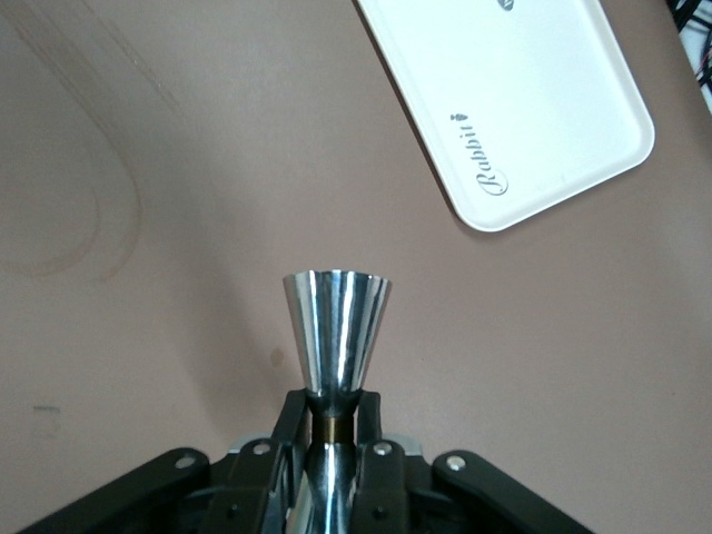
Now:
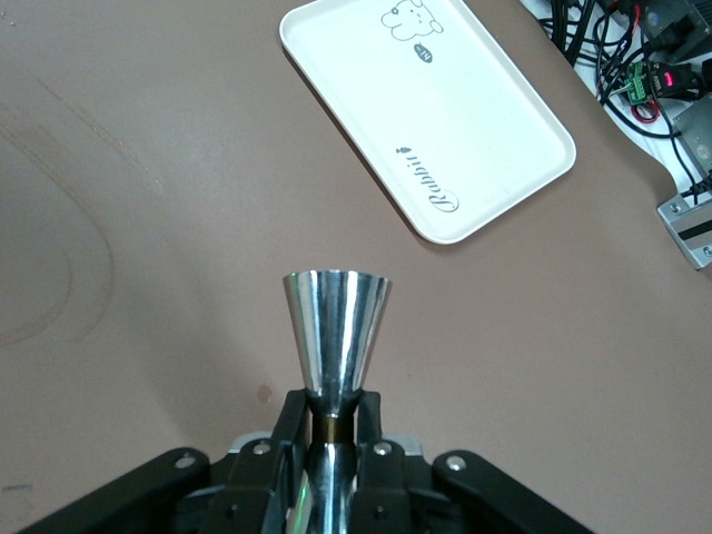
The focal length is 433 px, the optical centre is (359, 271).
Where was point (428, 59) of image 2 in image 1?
[508, 6]
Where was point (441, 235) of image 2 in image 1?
[481, 220]
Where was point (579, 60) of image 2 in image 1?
[689, 23]
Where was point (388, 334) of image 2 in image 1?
[408, 316]
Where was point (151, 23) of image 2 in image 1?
out of view
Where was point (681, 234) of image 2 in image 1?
out of view
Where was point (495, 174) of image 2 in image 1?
[555, 157]
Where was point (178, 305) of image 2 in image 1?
[201, 258]
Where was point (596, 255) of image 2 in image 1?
[645, 263]
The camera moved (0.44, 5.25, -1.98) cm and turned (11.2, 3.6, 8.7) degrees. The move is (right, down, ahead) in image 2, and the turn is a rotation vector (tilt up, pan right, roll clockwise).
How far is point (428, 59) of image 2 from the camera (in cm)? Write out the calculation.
Same point in image 1: (508, 6)
Lens distortion: small
Without the rotation = (508, 6) rotated by (-11.2, -3.6, -8.7) degrees = (435, 99)
Parallax in y = 99 - 59 = 40 px
Pixels from centre = 99 - 271 = -172 px
Depth = (focal length · move down - pixels from centre · move ahead) / parallax = (433 · 5.25 - (-172) · (-1.98)) / 40 = (2273.25 - 340.56) / 40 = 1932.69 / 40 = 48.3 cm
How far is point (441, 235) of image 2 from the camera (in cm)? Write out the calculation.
Same point in image 1: (481, 220)
Lens distortion: small
Without the rotation = (481, 220) rotated by (-11.2, -3.6, -8.7) degrees = (449, 289)
Parallax in y = 289 - 235 = 54 px
Pixels from centre = 289 - 271 = 18 px
Depth = (focal length · move down - pixels from centre · move ahead) / parallax = (433 · 5.25 - 18 · (-1.98)) / 54 = (2273.25 - (-35.64)) / 54 = 2308.89 / 54 = 42.8 cm
